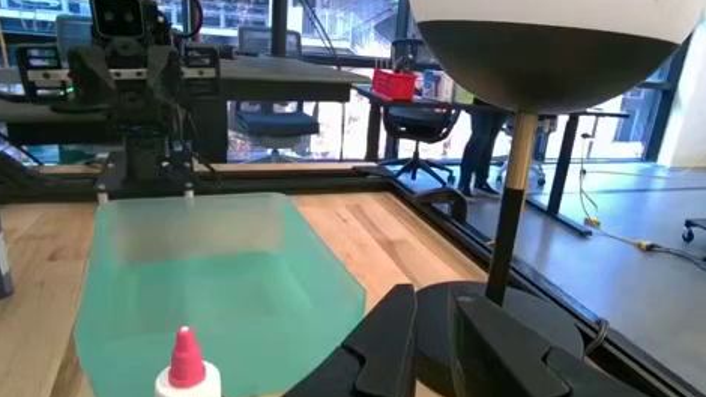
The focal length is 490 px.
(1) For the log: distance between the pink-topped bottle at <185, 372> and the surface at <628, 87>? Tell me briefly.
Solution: Just about 11.7 in.
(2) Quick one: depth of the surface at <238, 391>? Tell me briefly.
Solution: Roughly 13.0 in from the viewpoint.
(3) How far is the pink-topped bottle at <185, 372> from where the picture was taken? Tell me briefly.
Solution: Roughly 8.3 in.
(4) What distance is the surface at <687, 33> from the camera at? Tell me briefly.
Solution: Estimated at 10.7 in.
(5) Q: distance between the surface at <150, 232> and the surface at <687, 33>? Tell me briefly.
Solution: Roughly 19.1 in.
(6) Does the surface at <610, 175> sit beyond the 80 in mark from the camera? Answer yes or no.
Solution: Yes.
